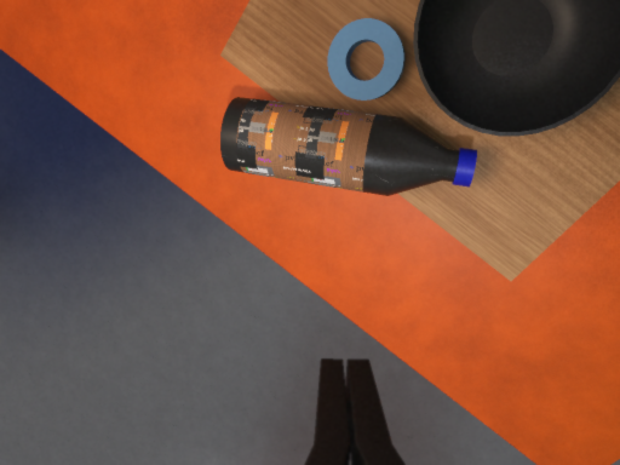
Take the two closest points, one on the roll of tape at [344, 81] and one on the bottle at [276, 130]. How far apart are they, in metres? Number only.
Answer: 0.011
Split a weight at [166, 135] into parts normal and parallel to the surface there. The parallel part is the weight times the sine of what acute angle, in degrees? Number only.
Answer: 0
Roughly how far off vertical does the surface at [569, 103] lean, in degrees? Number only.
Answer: 24
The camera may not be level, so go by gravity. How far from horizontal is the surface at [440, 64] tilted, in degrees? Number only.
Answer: 52
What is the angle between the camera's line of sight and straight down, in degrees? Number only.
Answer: 23
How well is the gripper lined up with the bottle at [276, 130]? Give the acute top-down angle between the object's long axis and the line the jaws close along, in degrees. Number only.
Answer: 5
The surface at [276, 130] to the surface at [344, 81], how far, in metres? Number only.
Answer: 0.074
